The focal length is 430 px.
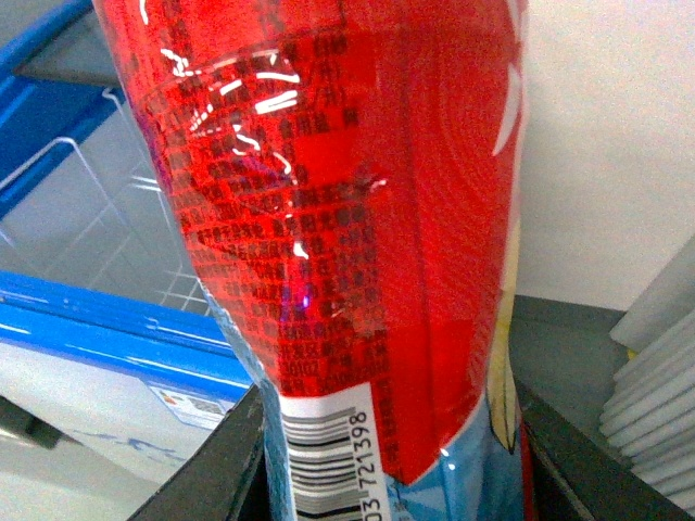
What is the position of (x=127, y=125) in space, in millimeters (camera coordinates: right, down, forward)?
(-317, -202, 617)

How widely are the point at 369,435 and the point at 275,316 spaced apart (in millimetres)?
21

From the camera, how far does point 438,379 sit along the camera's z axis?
6.2cm

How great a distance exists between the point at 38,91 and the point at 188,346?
40.6cm

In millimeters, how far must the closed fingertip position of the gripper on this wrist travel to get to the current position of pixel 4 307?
383

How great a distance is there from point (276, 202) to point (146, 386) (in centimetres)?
34.5

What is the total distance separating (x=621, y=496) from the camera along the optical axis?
0.198 ft

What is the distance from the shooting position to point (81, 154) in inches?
22.08

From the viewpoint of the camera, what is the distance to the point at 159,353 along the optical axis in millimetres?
325

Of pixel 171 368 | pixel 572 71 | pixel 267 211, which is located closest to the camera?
pixel 267 211

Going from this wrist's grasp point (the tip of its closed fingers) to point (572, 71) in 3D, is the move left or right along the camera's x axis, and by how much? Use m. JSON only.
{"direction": "right", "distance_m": 0.267}

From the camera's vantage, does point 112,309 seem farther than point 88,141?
No

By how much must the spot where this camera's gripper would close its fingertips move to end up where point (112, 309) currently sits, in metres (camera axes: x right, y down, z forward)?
(-0.201, 0.014, 0.253)

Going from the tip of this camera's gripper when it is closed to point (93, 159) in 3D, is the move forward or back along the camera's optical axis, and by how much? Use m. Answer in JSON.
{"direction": "forward", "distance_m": 0.478}

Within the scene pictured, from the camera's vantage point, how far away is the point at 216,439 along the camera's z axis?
71 millimetres

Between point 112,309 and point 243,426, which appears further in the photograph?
point 112,309

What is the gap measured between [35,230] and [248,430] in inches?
22.90

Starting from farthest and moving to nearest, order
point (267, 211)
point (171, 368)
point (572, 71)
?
point (572, 71) → point (171, 368) → point (267, 211)

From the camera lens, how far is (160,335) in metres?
0.335

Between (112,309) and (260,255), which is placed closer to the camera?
(260,255)

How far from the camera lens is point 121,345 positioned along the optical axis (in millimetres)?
329

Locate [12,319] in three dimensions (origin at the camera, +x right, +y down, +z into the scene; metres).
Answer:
(-0.270, 0.043, 0.345)

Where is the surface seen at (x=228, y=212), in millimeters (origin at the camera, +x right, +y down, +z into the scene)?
(-17, -8, 62)

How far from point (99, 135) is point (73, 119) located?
0.115ft

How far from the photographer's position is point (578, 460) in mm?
66

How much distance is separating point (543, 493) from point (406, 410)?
0.030m

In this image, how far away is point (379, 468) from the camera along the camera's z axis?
61 millimetres
